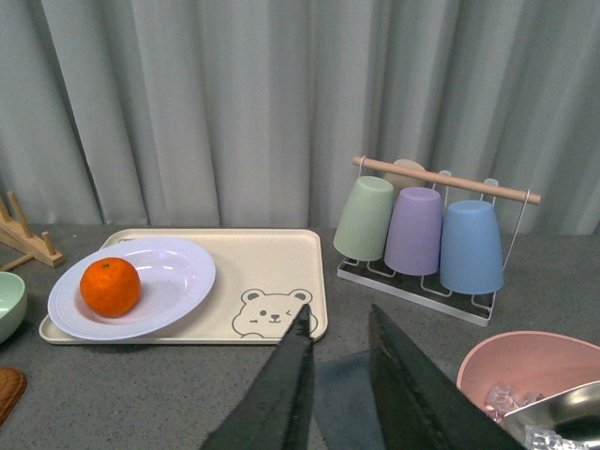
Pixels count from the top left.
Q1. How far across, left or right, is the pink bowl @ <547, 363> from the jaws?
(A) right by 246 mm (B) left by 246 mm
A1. A

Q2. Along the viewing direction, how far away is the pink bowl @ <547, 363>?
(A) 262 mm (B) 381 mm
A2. B

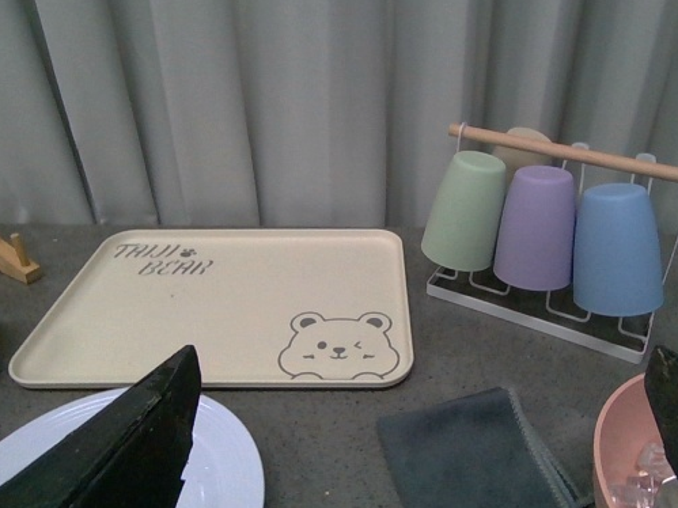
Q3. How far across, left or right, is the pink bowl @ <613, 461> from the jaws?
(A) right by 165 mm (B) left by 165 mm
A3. A

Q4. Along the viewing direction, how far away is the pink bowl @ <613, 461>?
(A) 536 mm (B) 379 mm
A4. B

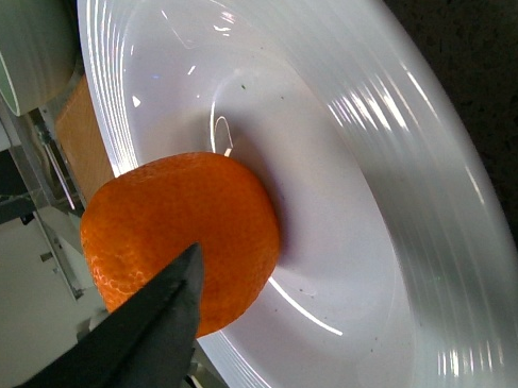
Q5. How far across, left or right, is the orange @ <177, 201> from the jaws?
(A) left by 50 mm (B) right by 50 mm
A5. A

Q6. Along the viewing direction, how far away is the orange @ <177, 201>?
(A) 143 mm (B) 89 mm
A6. A

